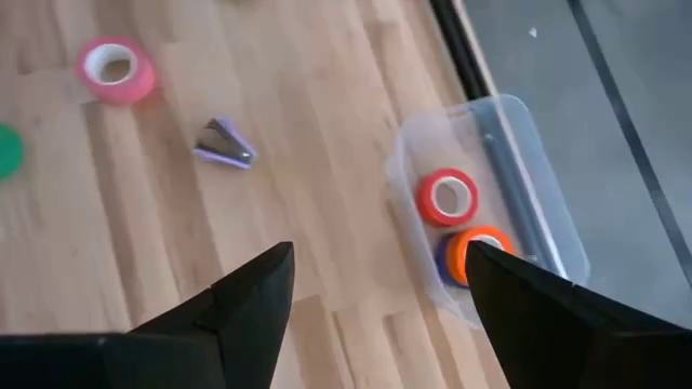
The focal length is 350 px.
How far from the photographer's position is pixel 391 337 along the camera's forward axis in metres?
0.360

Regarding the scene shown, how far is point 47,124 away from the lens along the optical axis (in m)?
0.336

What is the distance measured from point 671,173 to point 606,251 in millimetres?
535

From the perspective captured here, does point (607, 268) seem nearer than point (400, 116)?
No

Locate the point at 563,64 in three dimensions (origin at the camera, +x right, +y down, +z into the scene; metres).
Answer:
(0.937, -0.583, 1.531)

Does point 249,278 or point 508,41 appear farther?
point 508,41

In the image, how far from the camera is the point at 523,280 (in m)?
0.077

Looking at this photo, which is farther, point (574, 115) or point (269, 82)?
point (574, 115)

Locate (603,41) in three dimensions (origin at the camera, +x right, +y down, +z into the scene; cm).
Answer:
(116.7, -71.7, 160.2)

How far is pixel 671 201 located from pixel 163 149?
1.972m

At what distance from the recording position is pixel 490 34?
1474 millimetres

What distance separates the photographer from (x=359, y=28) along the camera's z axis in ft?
1.371

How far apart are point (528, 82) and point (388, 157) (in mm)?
1359

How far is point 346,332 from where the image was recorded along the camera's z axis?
35.3 centimetres

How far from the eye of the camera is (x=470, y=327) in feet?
1.234

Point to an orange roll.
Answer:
(460,255)

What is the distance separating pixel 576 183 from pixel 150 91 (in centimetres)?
156.2

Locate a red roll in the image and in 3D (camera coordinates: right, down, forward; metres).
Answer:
(449, 198), at (0.106, 0.003, 0.381)

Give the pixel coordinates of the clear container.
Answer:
(509, 206)

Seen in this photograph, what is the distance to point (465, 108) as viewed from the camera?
0.340 metres
